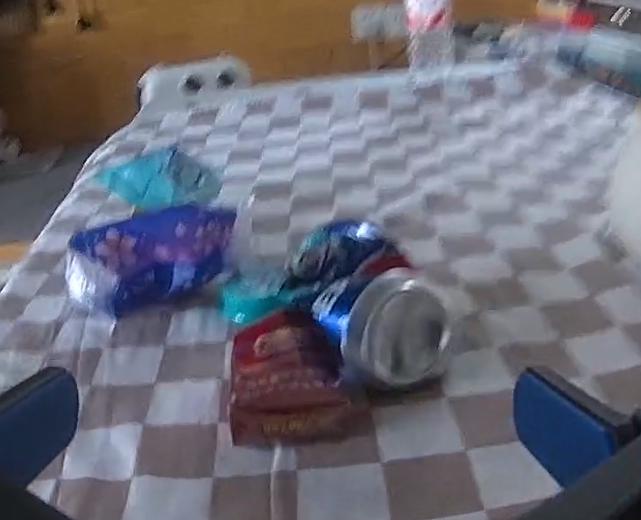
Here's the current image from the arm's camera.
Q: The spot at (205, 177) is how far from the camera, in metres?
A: ~0.551 m.
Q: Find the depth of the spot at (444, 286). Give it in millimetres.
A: ~432 mm.
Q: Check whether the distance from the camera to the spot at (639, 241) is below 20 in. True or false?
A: True.
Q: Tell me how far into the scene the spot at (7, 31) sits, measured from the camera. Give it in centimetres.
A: ~154.7 cm.
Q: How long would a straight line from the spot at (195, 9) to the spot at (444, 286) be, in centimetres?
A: ~138.4 cm.
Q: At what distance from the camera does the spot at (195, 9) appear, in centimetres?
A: ~159.2 cm.
